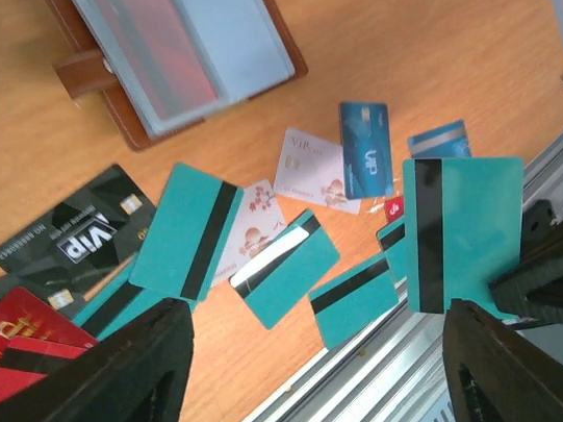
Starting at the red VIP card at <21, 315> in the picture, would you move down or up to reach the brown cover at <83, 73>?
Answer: up
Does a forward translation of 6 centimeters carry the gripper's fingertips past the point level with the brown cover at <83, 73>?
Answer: Nope.
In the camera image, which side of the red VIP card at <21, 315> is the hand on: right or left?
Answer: right
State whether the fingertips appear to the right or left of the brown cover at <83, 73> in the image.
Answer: right
